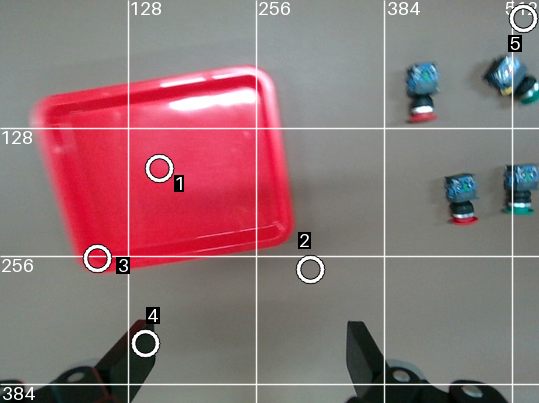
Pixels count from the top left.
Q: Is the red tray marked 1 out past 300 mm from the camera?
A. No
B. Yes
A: B
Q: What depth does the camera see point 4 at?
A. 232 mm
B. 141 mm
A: B
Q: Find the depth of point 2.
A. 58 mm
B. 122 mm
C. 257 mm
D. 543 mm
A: D
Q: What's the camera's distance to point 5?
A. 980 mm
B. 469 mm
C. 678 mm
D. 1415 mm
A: B
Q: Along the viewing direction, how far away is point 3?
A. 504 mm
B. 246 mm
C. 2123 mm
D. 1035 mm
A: A
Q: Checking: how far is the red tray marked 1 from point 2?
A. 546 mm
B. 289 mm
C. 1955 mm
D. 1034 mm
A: B
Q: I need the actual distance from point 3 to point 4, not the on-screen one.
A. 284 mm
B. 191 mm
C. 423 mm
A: C
